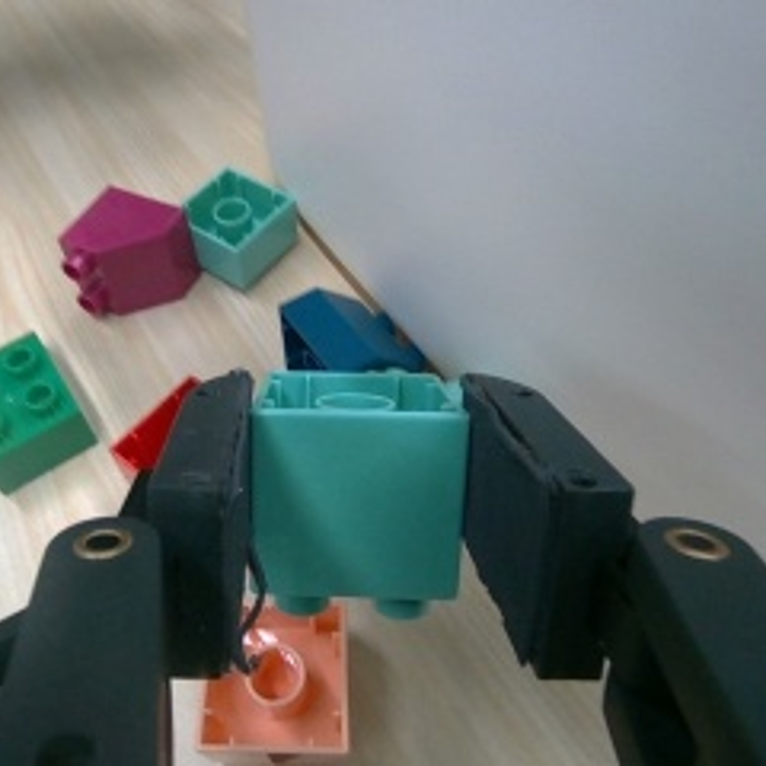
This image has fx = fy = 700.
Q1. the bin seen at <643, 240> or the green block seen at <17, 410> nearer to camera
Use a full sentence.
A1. Comparing the bin seen at <643, 240> with the green block seen at <17, 410>, the nearer to the camera is the bin.

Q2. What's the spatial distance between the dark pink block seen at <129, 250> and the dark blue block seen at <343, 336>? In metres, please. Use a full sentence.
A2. The real-world distance between the dark pink block seen at <129, 250> and the dark blue block seen at <343, 336> is approximately 0.078 metres.

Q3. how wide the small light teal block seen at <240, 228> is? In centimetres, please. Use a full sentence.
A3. To grasp the small light teal block seen at <240, 228>, the gripper must open about 3.7 centimetres.

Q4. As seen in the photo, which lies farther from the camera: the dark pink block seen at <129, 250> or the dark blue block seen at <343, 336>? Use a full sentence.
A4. Between the dark pink block seen at <129, 250> and the dark blue block seen at <343, 336>, the more distant from the lens is the dark pink block.

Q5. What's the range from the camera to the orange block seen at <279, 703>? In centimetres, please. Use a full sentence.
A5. The distance from the camera to the orange block seen at <279, 703> is 14.4 centimetres.

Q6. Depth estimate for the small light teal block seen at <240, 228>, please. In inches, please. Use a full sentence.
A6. The estimated depth of the small light teal block seen at <240, 228> from the camera is 9.3 inches.

